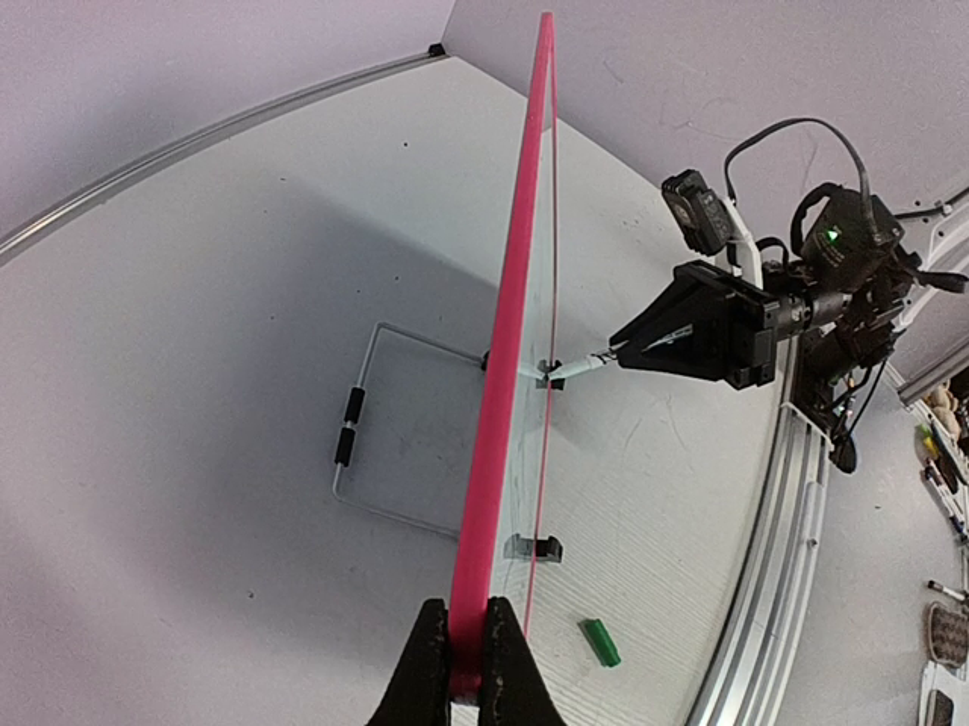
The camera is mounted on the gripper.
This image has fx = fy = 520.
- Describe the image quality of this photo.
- The picture is somewhat grainy, with wide-angle distortion bending straight edges.
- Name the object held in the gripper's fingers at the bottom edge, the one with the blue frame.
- The frame is pinkish red, not blue.
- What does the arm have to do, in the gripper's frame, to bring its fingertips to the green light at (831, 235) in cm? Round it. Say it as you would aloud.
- Right twenty-four centimetres, up four centimetres, forward twenty-two centimetres.
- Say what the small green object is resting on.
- the white tabletop
